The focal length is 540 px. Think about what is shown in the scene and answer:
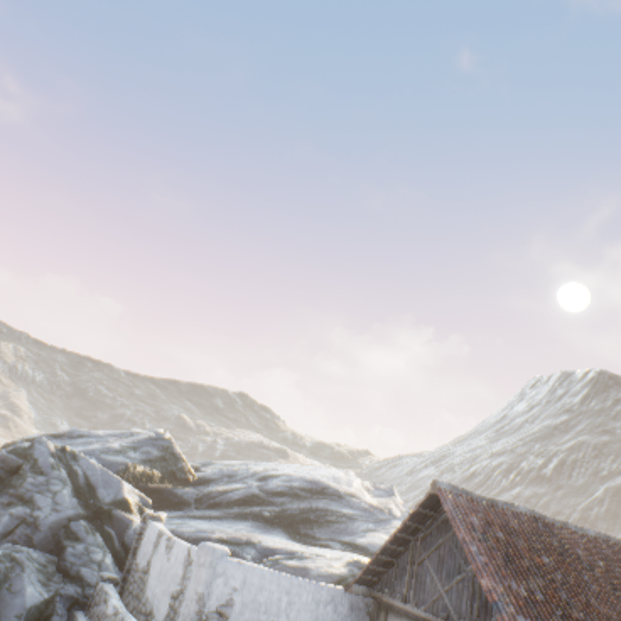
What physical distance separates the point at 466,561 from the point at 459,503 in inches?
49.1

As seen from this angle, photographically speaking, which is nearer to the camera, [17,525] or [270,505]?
[17,525]

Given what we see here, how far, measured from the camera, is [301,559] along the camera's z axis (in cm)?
2170

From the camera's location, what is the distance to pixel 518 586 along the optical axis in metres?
12.7

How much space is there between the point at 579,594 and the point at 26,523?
18.1 metres

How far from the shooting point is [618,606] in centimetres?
1430

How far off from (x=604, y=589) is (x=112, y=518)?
56.3 ft

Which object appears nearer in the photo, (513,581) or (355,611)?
(513,581)

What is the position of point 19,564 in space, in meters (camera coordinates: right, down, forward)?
(-9.68, 8.35, 19.19)

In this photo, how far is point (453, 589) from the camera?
13651mm

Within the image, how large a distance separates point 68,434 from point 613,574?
27.8m

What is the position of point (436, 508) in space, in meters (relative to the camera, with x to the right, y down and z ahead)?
(3.28, 5.10, 14.76)

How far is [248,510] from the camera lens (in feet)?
95.2

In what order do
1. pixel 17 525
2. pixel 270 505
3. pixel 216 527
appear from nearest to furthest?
pixel 17 525, pixel 216 527, pixel 270 505

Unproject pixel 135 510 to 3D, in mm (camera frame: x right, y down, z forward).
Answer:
(-7332, 8294, 23921)

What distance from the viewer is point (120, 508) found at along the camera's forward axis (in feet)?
76.4

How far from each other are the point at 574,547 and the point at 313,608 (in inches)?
290

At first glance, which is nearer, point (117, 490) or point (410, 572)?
point (410, 572)

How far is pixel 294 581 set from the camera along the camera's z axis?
1585 centimetres

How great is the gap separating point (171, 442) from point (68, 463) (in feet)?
26.8

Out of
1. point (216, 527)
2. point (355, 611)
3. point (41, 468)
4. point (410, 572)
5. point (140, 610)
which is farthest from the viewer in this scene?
point (216, 527)

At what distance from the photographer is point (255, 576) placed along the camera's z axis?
15519 millimetres

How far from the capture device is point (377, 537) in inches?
1125
